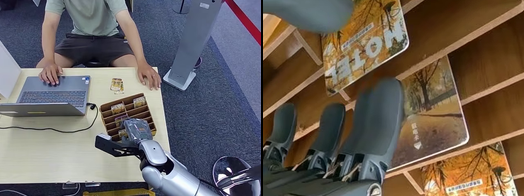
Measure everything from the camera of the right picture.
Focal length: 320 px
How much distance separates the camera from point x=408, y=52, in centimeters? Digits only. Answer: 16.7
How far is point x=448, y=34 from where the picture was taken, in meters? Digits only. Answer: 0.155
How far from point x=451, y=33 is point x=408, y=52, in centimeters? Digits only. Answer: 2.5
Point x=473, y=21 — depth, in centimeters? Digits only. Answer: 14.8
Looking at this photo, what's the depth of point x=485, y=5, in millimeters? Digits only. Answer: 147
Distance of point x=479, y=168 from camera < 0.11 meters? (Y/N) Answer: N
